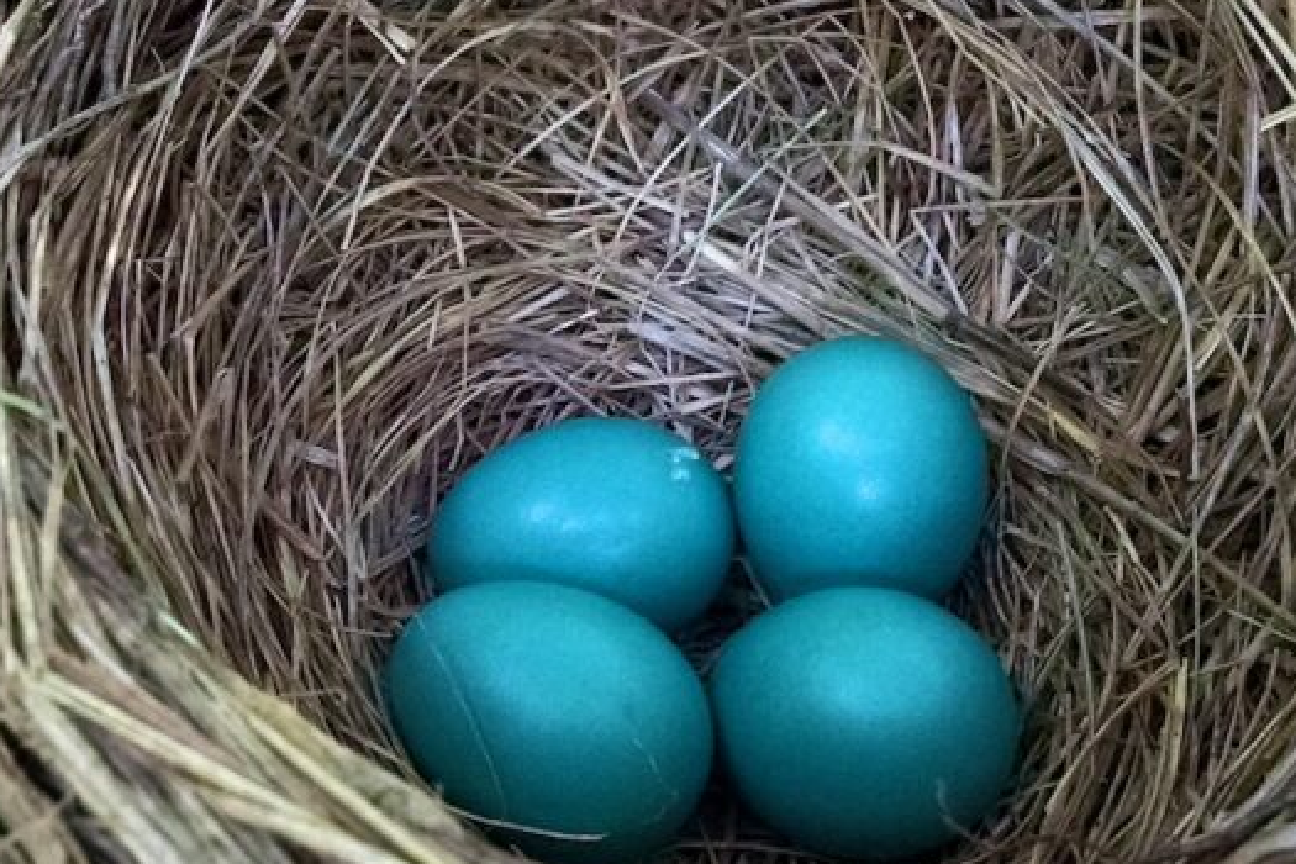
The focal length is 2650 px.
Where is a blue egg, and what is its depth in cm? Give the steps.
Pixel: (551, 719)
Endpoints: (401, 635), (697, 801)
Size in the image = √((697 − 401)² + (801 − 635)²) = 339 px
Physical size ≈ 2.8 cm
Distance = focal length × physical size / size in the image = 2650 × 2.8 / 339 = 21.9 cm
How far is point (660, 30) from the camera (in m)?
0.251
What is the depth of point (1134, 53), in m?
0.240
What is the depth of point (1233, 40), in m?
0.228
